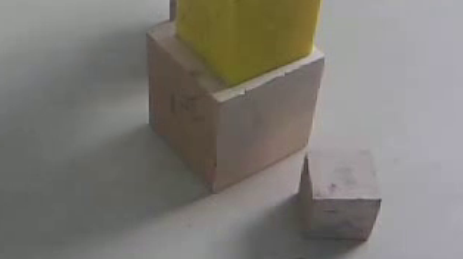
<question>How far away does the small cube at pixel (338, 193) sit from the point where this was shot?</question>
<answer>around 42.1 centimetres</answer>
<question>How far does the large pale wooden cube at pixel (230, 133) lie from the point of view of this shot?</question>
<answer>around 43.5 centimetres</answer>
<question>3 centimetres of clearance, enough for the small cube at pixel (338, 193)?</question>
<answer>no</answer>
